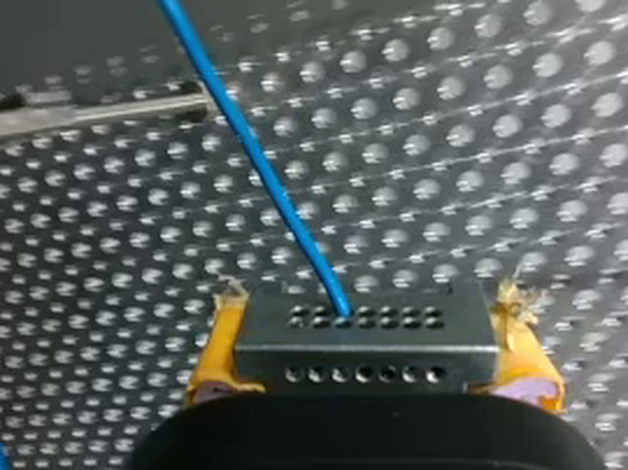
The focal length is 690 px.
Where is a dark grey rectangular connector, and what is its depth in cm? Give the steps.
Position in the image: (415, 340)
Endpoints: (235, 348), (491, 337)
Size in pixels = sqrt((491 - 235)**2 + (348 - 337)**2) = 256 px
Real size ~ 4.2 cm
Distance = focal length * real size / size in pixels = 690 * 4.2 / 256 = 11.3 cm
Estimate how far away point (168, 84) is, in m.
0.34
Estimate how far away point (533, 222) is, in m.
0.30
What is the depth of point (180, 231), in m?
0.36
